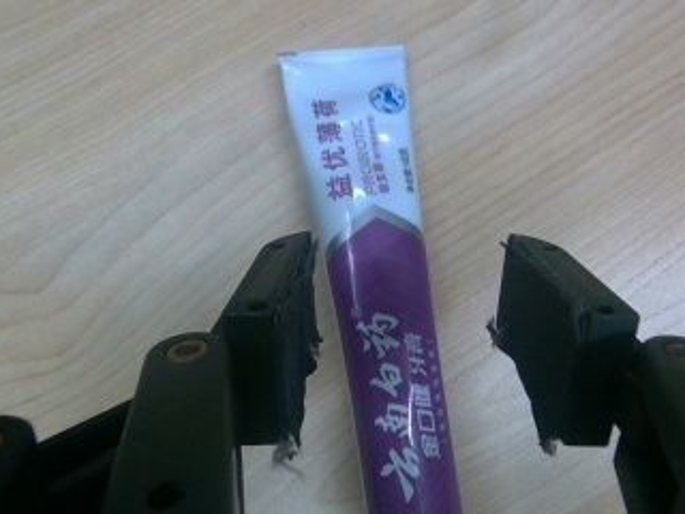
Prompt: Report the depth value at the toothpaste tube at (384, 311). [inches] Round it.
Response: approximately 6 inches

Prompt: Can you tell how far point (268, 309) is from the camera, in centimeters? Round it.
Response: approximately 8 centimeters

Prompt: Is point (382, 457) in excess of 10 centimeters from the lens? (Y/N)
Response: Y

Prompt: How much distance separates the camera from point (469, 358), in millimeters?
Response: approximately 163 millimeters

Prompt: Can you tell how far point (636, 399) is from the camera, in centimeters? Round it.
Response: approximately 7 centimeters

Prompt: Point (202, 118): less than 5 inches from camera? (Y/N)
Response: N

